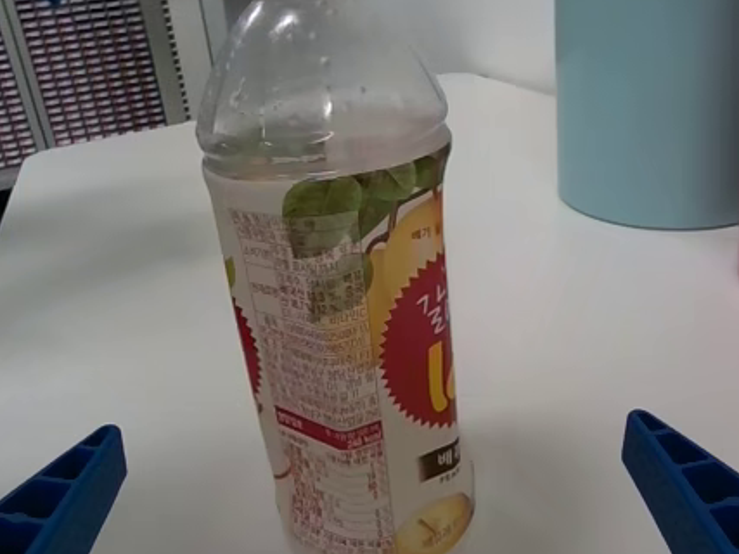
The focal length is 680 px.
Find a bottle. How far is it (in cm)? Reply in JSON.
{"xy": [324, 158], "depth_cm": 15.5}
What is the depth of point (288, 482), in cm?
20.9
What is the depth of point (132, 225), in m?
0.540
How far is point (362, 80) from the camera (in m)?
0.157
